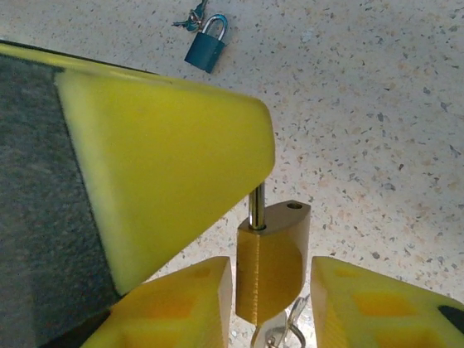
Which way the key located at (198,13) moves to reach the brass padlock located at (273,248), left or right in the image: right.
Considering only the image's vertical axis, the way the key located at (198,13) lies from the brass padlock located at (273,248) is up.
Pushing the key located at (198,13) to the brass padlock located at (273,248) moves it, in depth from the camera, closer
